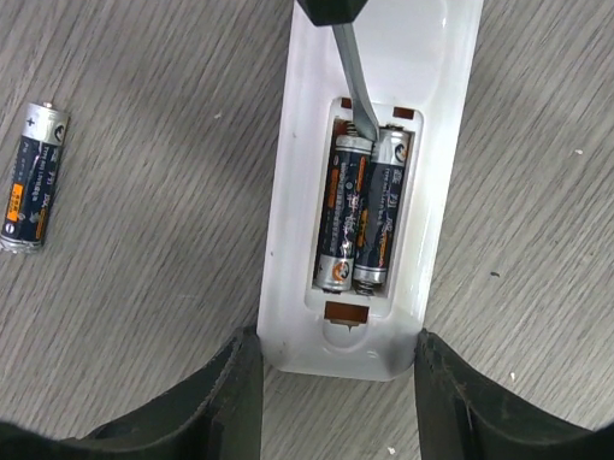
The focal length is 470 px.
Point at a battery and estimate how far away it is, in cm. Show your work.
Position in the image: (36, 165)
Edge pixels: (18, 252), (50, 104)
Span in the image = √((50 − 18)² + (252 − 104)²) = 151 px
Actual span ≈ 4.2 cm
Distance from the camera = focal length × actual span / span in the image = 470 × 4.2 / 151 = 13.1 cm
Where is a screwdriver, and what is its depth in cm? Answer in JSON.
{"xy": [329, 9], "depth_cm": 8.1}
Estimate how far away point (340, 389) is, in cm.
15.9
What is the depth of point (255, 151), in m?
0.140
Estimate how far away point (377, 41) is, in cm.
12.2
